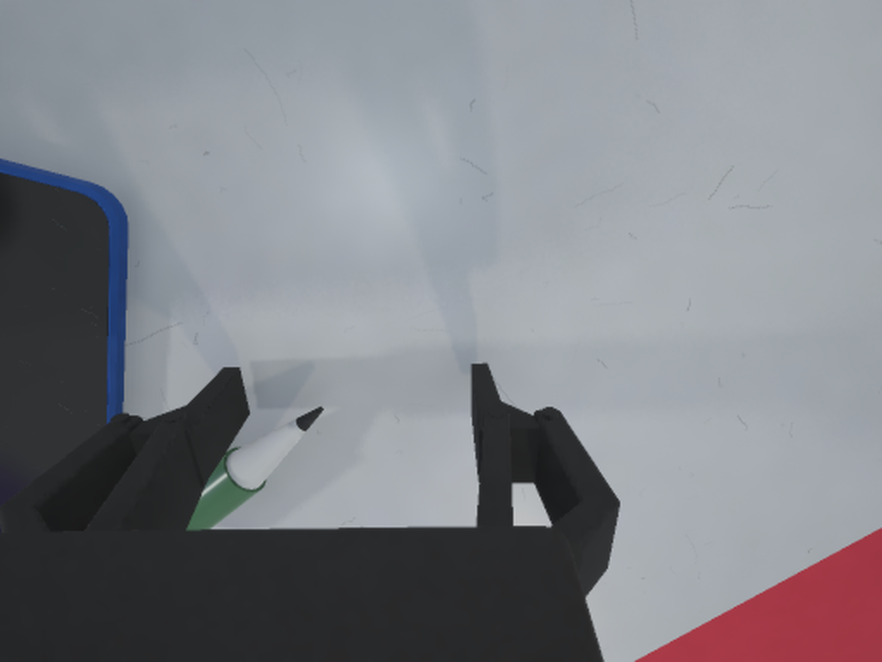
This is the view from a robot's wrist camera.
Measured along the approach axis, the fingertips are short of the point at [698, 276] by 0.5in.
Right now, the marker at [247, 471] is 1.9in from the gripper tips.
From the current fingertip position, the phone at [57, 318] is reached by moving 3.6in to the left, 1.2in up and 0.2in back.
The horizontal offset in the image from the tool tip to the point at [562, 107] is 2.6in to the right.
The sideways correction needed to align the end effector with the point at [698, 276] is 4.7in to the right.
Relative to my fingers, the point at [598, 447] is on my right.
